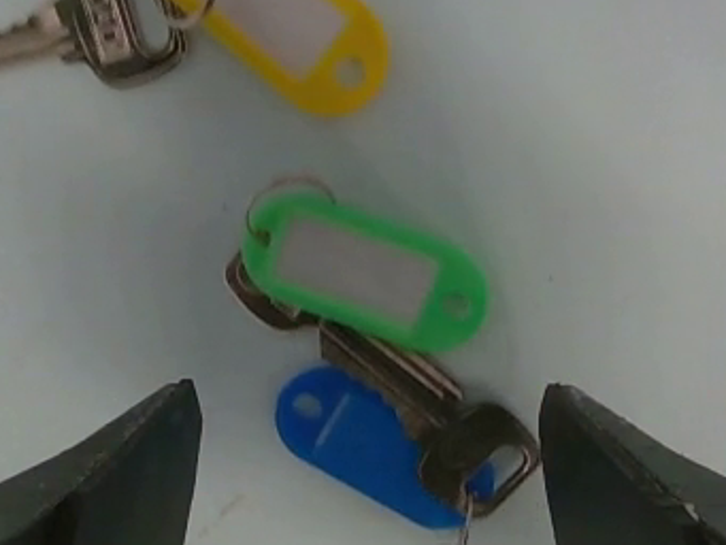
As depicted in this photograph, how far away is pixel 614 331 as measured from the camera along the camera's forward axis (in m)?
0.160

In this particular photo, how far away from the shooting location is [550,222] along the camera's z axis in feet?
0.512

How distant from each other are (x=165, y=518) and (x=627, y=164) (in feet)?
0.329

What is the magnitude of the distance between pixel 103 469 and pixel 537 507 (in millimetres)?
100

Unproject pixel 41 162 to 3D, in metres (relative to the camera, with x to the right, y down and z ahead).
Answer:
(-0.064, -0.022, 0.166)

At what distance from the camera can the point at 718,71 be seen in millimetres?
146

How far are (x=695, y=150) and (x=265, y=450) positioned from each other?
0.339ft

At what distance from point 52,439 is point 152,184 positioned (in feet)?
0.205

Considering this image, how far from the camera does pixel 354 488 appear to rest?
0.564ft

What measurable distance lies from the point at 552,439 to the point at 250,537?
0.249 feet

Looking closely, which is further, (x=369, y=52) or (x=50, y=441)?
(x=50, y=441)

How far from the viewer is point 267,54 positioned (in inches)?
6.01

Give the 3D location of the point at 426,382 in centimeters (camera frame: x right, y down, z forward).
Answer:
(1.3, 2.2, 16.4)

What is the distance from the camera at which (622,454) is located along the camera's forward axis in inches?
4.16

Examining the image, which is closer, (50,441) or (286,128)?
(286,128)

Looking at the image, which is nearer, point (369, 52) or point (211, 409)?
point (369, 52)

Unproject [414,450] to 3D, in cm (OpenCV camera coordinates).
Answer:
(1.0, 3.6, 16.8)

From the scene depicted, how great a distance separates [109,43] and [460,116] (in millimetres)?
67

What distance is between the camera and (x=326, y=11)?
0.492 ft

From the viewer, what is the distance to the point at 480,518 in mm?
172

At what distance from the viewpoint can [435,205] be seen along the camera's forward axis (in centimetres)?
15.7
